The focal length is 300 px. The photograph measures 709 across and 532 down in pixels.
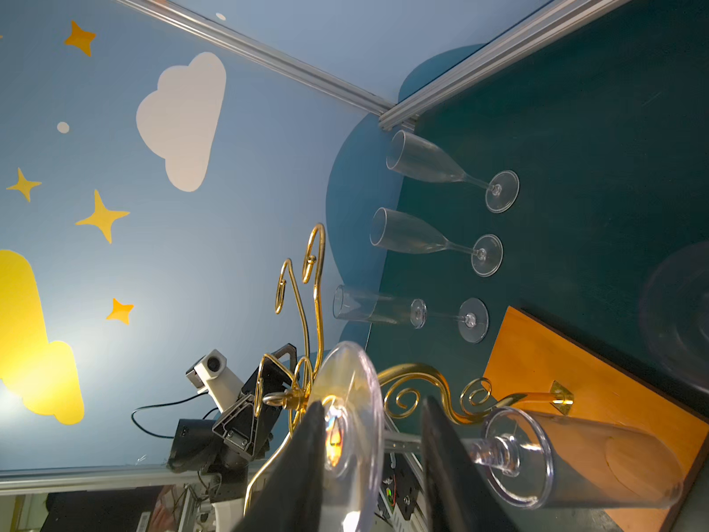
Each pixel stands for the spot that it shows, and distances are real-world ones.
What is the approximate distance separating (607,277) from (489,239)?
18.9cm

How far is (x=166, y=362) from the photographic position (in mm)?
797

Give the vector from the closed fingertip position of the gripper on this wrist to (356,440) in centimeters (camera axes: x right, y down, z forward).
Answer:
(-0.2, 1.9, 2.1)

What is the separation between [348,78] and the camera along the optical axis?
0.743 meters

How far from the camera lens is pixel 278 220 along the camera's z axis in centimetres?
81.8

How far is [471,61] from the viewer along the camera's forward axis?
48.9cm

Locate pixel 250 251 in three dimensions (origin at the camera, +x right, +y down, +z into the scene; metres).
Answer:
(-0.277, -0.042, 0.810)

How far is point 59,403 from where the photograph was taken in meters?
0.742

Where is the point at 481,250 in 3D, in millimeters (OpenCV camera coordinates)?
(219, -27, 503)

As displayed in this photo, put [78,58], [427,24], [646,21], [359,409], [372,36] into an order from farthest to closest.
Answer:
[78,58] → [372,36] → [427,24] → [646,21] → [359,409]

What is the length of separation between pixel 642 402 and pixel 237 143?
846 millimetres

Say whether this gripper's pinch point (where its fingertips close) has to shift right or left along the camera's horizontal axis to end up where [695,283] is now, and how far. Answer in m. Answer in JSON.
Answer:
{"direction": "right", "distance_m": 0.307}

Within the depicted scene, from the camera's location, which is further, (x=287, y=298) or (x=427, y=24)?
(x=287, y=298)

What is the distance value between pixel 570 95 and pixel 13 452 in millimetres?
1273

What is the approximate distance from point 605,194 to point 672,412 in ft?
0.707

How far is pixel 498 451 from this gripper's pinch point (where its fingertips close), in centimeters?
11.3

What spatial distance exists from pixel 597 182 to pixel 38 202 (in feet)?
3.354

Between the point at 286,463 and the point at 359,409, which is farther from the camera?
the point at 359,409

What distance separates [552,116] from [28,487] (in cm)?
125.1

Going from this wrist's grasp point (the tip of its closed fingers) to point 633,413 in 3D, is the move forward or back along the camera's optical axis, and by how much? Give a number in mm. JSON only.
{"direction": "forward", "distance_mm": 180}

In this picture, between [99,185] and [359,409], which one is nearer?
[359,409]

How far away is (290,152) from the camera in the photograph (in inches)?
31.32

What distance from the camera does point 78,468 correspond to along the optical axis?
778mm

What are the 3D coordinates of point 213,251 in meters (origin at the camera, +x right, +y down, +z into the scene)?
(-0.361, -0.039, 0.782)

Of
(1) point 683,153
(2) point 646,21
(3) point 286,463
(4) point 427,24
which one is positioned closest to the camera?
(3) point 286,463

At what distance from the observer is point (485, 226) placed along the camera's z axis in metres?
0.517

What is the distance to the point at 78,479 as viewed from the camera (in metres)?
0.762
